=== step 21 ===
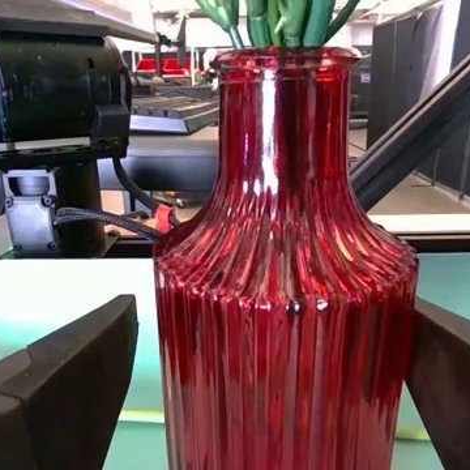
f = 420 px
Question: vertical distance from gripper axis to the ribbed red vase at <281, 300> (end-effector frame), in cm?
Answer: up: 1.9

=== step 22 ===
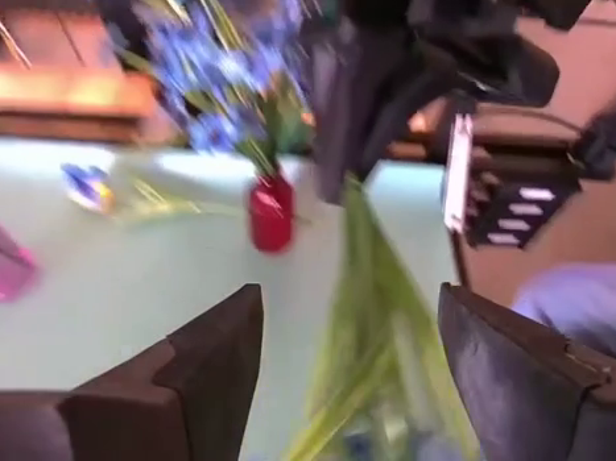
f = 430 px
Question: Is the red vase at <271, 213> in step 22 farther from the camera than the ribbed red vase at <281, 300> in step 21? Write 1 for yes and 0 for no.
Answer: 1

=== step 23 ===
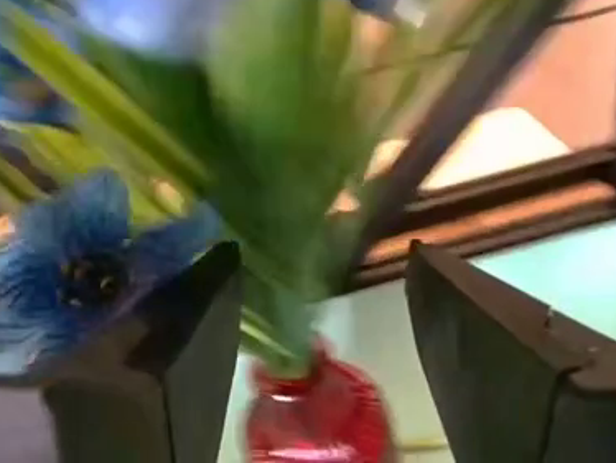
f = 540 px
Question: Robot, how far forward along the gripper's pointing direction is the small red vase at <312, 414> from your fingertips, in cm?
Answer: 4.4

